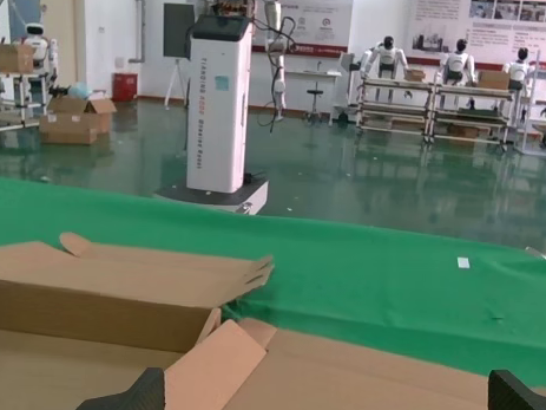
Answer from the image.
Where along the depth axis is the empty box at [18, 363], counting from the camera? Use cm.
I'd say 43 cm.
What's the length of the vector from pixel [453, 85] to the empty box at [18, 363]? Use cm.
Estimated: 604 cm.
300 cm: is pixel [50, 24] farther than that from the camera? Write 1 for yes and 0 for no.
1
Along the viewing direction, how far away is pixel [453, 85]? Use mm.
5677 mm.
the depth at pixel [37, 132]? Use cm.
506 cm or so.
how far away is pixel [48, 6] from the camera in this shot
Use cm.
It's 578 cm away.
